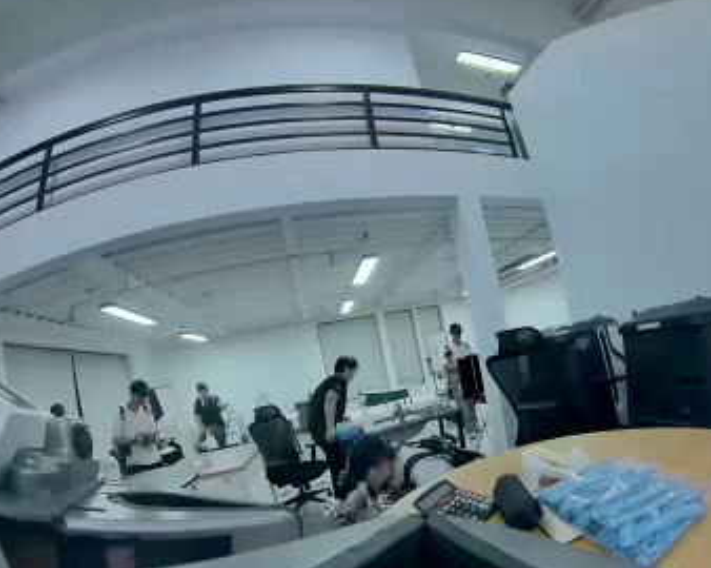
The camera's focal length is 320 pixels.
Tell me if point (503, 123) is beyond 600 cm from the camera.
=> no
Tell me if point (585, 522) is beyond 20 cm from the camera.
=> yes
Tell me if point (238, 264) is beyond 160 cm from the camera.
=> yes
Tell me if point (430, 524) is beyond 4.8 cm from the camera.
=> yes
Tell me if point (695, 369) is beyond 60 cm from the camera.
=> yes
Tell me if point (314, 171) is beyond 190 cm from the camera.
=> yes
